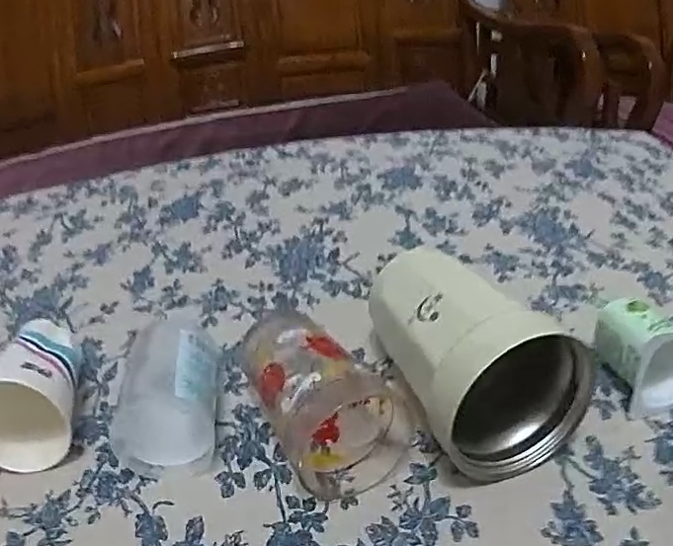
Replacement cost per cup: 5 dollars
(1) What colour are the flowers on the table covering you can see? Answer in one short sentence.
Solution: The flowers are blue.
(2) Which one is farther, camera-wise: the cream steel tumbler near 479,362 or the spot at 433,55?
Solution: The spot at 433,55
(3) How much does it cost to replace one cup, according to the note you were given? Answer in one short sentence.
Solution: Replacing one cup costs 5 dollars.
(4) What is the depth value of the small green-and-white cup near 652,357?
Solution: Around 34.3 cm
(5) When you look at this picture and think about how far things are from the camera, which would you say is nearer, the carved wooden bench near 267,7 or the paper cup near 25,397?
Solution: The paper cup
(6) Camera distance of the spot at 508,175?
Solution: Around 66.1 cm
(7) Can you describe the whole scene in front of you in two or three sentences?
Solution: Five cups and similar containers are lying on their sides in a row on a table with a floral cover. Their open ends mostly face toward me. Behind the table there is carved furniture and a long purple surface.
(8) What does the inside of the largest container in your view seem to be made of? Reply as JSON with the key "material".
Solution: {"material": "metal"}
